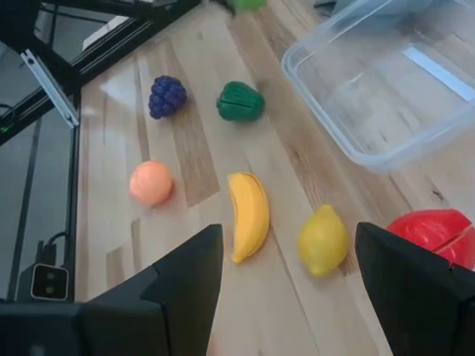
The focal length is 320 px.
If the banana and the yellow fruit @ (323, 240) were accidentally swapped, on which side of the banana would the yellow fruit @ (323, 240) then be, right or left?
left
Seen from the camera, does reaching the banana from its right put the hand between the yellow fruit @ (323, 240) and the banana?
yes
